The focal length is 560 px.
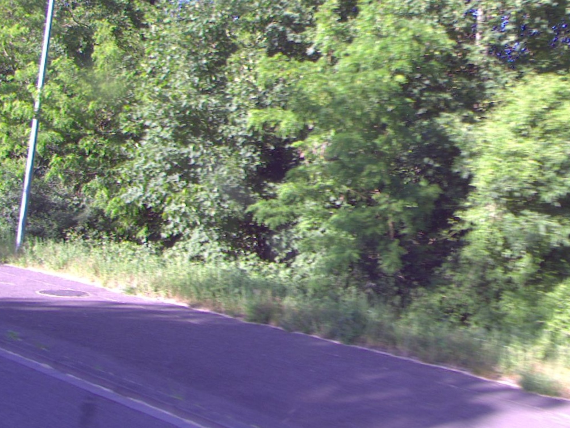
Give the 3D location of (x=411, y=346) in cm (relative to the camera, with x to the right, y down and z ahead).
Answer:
(169, 170, 725)

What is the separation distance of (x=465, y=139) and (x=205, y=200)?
18.4ft

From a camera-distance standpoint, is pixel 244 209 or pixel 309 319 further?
pixel 244 209

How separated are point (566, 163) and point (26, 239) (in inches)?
491

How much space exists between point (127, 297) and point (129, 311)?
134cm

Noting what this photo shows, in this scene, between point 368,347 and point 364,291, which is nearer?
point 368,347

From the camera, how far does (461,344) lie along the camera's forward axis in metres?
6.90

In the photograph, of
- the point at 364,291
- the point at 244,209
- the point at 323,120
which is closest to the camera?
the point at 323,120

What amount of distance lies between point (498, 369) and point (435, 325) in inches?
57.9

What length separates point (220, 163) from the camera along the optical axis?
12.2 metres

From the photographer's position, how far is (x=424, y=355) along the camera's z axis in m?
7.02

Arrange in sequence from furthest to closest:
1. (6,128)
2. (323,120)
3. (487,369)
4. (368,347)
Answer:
(6,128), (323,120), (368,347), (487,369)

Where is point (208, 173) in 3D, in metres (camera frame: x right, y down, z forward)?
(-1.59, -0.82, 12.31)

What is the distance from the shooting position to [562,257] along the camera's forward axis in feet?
28.7

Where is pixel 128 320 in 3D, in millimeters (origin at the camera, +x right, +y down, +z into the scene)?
(-2204, 1473, 8231)

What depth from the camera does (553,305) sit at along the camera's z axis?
710cm

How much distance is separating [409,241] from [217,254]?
4182mm

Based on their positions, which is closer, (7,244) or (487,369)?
(487,369)

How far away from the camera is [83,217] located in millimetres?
14823

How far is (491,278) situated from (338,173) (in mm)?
2678

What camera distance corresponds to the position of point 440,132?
8961 millimetres

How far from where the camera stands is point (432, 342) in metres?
7.28

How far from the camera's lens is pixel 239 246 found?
12866 mm
